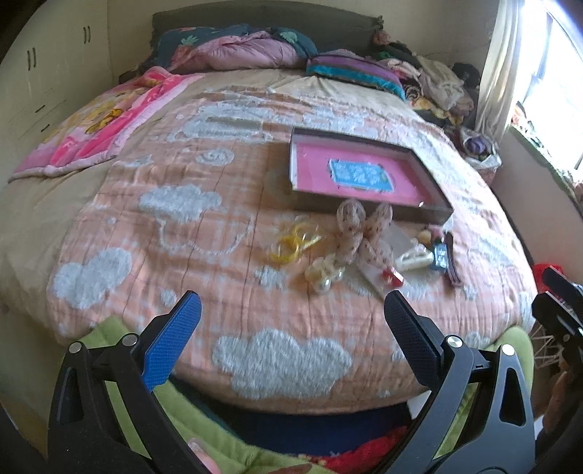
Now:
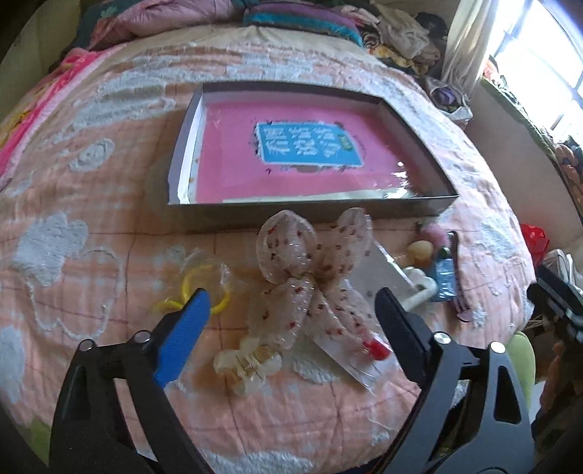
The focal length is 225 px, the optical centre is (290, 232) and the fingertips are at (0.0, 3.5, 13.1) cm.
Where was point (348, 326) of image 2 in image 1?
[379, 260]
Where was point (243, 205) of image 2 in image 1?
[330, 196]
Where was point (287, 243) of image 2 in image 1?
[351, 214]
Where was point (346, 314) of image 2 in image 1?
[378, 253]
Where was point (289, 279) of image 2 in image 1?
[351, 231]
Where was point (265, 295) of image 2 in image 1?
[339, 237]
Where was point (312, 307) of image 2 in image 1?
[361, 246]
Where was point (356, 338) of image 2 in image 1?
[383, 265]
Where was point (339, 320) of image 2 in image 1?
[375, 254]
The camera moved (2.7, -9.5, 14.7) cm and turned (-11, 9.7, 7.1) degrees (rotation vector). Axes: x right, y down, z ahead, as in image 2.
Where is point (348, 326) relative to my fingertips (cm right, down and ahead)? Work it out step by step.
Match in image 1: (379, 260)
Lens distortion: small
Corrected for the turn = (379, 260) rotated by (11, -9.7, -7.1) degrees = (337, 208)
Disparity in y = 208 − 326 = -118 px
Pixels from centre = 208 − 232 = -24 px
Depth = (focal length × move down − pixels from centre × move ahead) ÷ disparity = (225 × (-9.5) − (-24) × 14.7) ÷ (-118) = (-2137.5 − (-352.8)) ÷ (-118) = -1784.7 ÷ (-118) = 15.1 cm
Right of the camera ≈ 4.2 cm
Down from the camera ≈ 7.0 cm
Offset = (right, down, depth) − fingertips = (4.2, 7.0, 15.1) − (0.0, 3.5, 13.1) = (4.2, 3.5, 2.0) cm
Between the fingers? no
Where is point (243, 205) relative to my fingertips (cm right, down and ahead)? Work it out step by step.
Match in image 1: (330, 196)
Lens distortion: small
Corrected for the turn = (330, 196) rotated by (11, -9.7, -7.1) degrees = (285, 148)
Disparity in y = 148 − 205 = -57 px
Pixels from centre = 148 − 232 = -84 px
Depth = (focal length × move down − pixels from centre × move ahead) ÷ disparity = (225 × (-9.5) − (-84) × 14.7) ÷ (-57) = (-2137.5 − (-1234.8)) ÷ (-57) = -902.7 ÷ (-57) = 15.8 cm
Right of the camera ≈ -3.5 cm
Down from the camera ≈ -1.9 cm
Offset = (right, down, depth) − fingertips = (-3.5, -1.9, 15.8) − (0.0, 3.5, 13.1) = (-3.5, -5.4, 2.7) cm
Between the fingers? no
